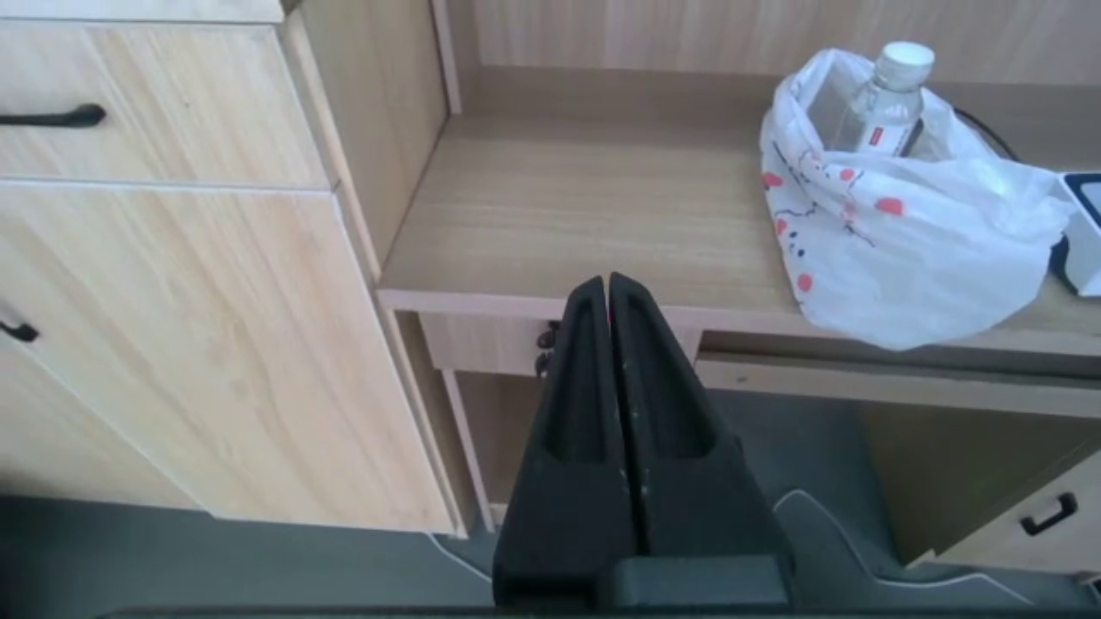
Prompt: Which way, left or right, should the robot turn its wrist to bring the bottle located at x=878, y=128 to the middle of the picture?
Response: right

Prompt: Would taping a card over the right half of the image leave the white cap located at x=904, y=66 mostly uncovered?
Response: no

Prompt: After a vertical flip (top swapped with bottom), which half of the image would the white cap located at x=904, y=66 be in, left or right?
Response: right

